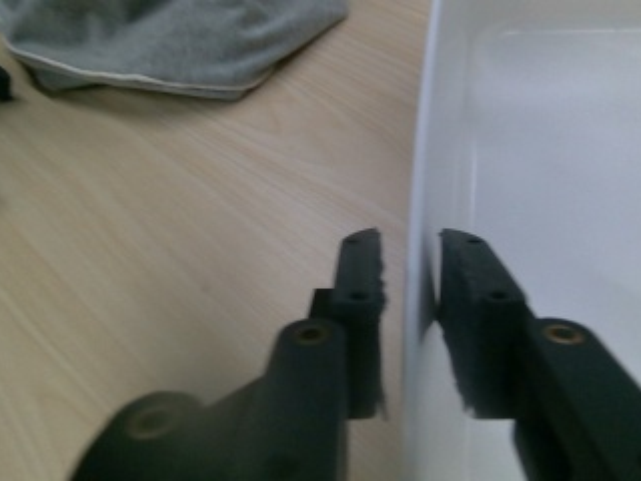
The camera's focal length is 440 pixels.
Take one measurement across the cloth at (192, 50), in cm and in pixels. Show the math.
True size ≈ 17.8 cm
Edge pixels: (9, 50), (299, 50)
Size in the image = 299 − 9 = 290 px
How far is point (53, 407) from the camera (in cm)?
18.7
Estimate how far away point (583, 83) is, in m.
0.23
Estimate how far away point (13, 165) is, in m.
0.26
